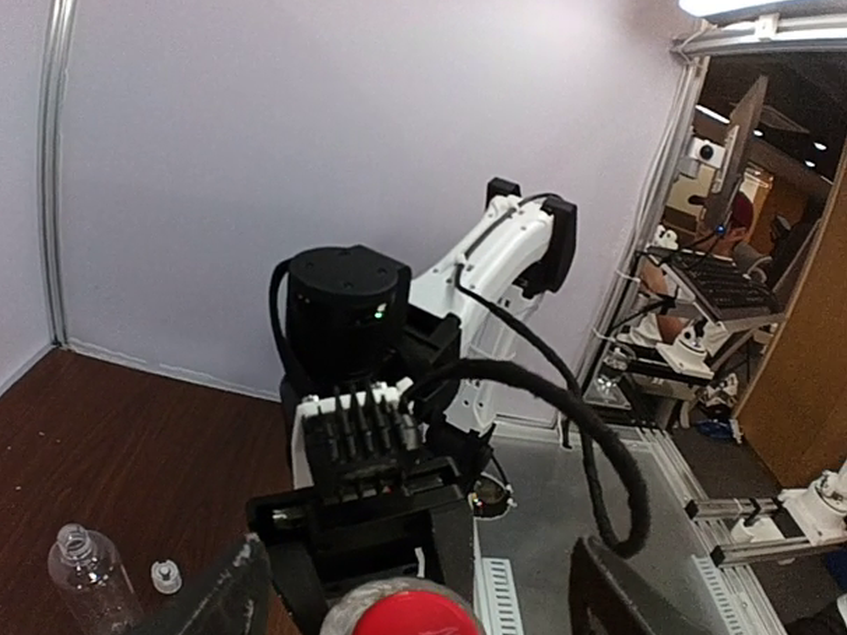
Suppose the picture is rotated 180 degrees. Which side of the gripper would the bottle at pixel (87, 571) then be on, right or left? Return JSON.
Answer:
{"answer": "right"}
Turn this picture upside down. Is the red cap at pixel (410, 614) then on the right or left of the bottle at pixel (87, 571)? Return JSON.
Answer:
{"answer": "left"}
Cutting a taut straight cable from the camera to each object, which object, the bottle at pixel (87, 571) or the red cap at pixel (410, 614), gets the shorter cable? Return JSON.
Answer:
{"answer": "the red cap"}
